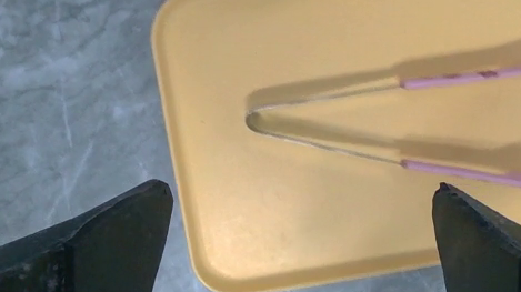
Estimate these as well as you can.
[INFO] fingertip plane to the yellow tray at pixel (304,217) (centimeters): 9.8
